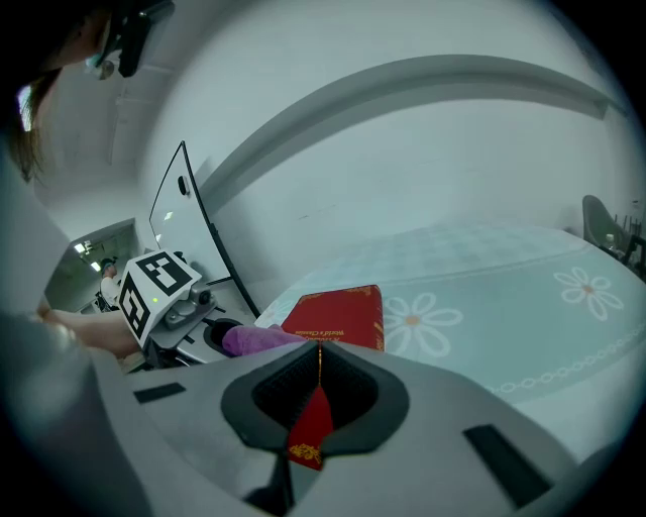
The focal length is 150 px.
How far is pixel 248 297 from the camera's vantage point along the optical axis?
825 mm

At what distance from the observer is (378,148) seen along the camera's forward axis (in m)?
0.60

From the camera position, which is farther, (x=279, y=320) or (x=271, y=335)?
(x=279, y=320)

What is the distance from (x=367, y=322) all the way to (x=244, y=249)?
114.1 cm

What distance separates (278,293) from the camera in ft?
3.84

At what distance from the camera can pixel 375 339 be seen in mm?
174

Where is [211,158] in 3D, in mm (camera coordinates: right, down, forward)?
(-697, -641, 712)

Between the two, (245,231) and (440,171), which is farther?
(245,231)

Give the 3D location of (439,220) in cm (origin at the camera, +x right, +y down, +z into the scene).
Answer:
(56.6, -19.7, 62.6)

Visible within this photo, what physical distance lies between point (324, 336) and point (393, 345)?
0.341 feet

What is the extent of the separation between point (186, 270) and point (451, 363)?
13.79 inches

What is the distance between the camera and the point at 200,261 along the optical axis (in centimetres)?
86.5

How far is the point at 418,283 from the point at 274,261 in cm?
93.6

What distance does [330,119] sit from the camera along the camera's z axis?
23.43 inches

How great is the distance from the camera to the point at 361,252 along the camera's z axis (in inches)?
25.43

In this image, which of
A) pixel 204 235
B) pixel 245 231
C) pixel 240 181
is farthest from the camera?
pixel 245 231

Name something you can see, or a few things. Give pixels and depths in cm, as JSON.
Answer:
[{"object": "red book", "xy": [338, 313], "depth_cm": 24.8}, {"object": "cloth", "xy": [256, 339], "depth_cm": 13.6}]

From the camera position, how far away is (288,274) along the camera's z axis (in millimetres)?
1057
